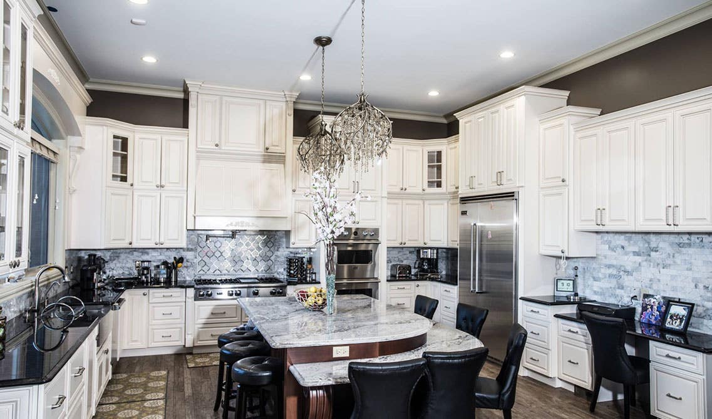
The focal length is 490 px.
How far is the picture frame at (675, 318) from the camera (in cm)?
405.5
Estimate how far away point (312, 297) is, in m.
4.05
